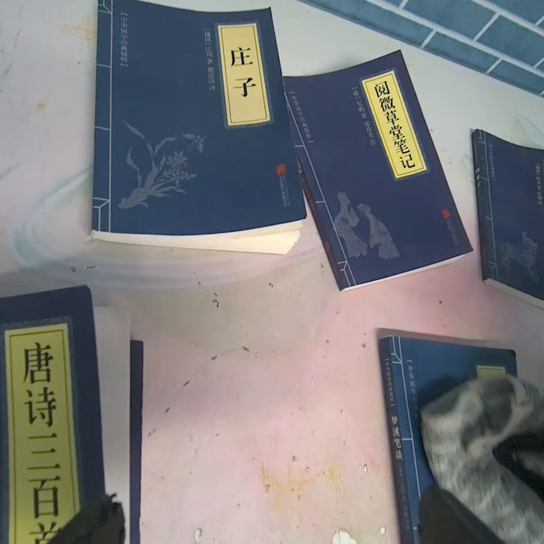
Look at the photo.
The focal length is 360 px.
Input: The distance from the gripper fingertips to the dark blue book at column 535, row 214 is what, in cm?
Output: 42.3
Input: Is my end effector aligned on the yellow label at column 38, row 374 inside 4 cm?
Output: nope
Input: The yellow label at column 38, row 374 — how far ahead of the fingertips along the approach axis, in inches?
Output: 2.1
